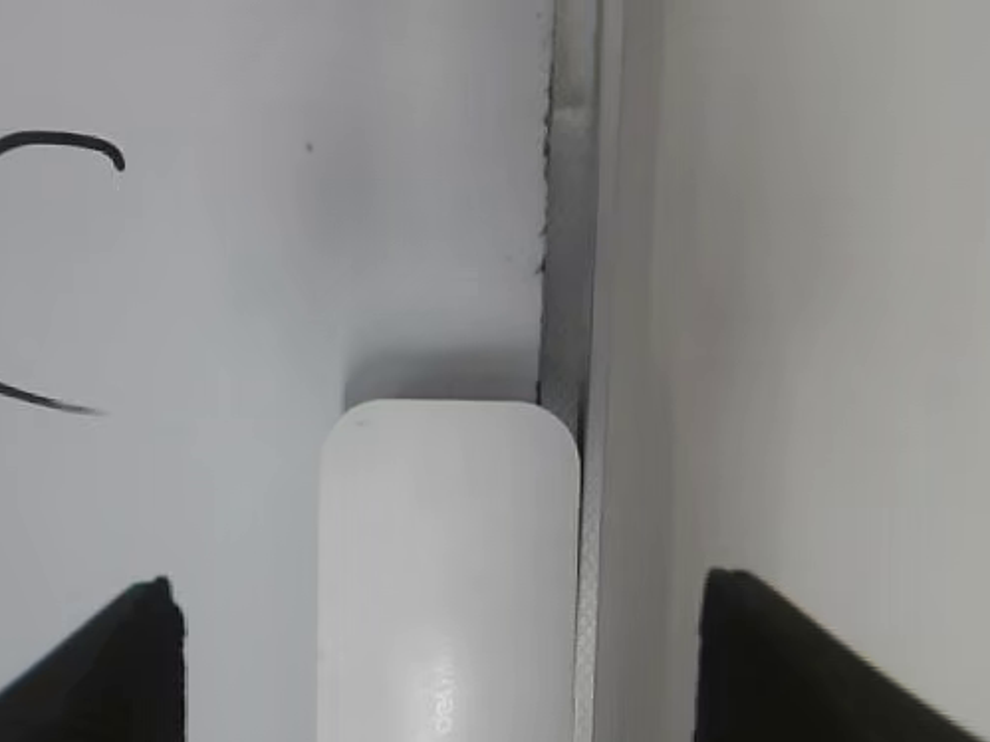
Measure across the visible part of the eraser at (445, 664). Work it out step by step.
Physical size ~ 6.4 cm
Edge pixels: (318, 664), (572, 664)
Apparent size = 572 - 318 = 254 px
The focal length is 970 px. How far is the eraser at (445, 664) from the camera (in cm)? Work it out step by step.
Depth = focal length * physical size / apparent size = 970 * 6.4 / 254 = 24.4 cm
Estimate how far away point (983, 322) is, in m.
0.255
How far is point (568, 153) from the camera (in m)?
0.248
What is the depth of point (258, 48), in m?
0.247
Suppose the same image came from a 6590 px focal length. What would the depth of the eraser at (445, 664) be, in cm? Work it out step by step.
Depth = focal length * physical size / apparent size = 6590 * 6.4 / 254 = 166.0 cm
